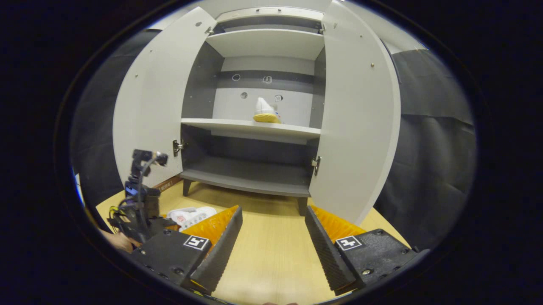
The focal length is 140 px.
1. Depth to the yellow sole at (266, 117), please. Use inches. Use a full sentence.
From the lens, the yellow sole at (266, 117) is about 13.8 in away.
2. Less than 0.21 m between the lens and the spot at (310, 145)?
no
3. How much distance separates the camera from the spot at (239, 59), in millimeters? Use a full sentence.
From the lens, the spot at (239, 59) is about 557 mm away.
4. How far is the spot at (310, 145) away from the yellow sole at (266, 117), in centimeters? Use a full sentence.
The spot at (310, 145) and the yellow sole at (266, 117) sit about 23.5 cm from each other.
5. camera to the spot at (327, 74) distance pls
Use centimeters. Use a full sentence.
From the lens, the spot at (327, 74) is about 30.4 cm away.
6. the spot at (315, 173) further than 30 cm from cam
yes
